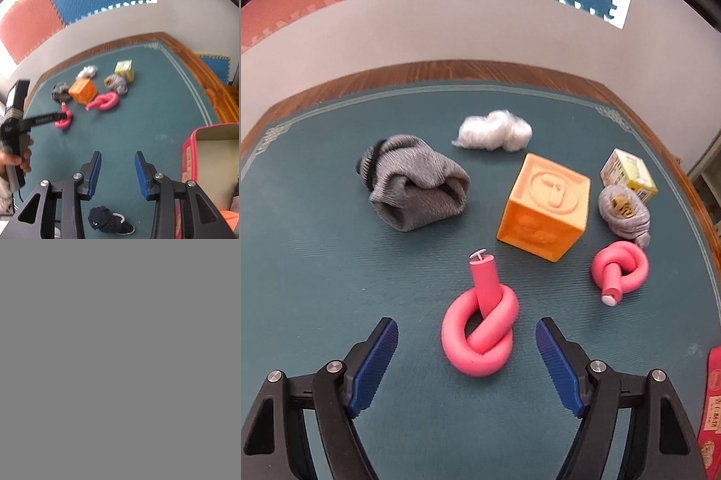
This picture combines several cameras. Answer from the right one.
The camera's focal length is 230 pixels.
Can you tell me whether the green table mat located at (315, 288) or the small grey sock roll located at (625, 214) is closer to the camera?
The green table mat
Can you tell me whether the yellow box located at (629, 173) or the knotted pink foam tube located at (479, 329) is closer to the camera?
The knotted pink foam tube
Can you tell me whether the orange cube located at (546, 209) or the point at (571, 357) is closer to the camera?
The point at (571, 357)
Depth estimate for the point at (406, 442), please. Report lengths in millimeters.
Around 103 mm
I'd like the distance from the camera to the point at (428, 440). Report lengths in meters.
Around 0.107 m
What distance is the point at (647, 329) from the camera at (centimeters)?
Around 16.1 cm
